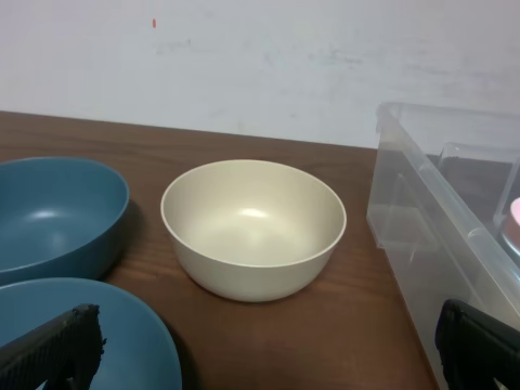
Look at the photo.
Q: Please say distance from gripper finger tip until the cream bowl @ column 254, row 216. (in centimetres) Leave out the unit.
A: 30.5
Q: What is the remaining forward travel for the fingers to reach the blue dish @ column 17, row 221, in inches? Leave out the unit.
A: 9.4
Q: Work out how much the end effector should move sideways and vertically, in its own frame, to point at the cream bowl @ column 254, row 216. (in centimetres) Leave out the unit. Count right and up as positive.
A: (-1.0, -12.5)
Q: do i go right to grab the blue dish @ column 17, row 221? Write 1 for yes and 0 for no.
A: 0
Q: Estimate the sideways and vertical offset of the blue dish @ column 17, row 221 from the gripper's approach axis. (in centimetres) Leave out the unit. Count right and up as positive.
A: (-25.1, -10.9)
